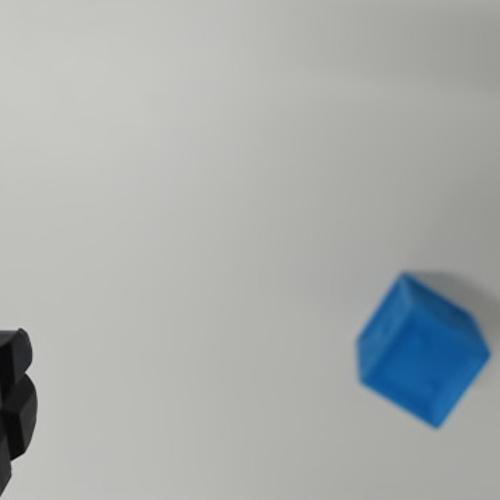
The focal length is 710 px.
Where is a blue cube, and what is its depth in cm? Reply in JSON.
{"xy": [422, 346], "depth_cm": 39.2}
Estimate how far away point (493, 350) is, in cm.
44.4
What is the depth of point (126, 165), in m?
0.422
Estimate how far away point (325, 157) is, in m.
0.422
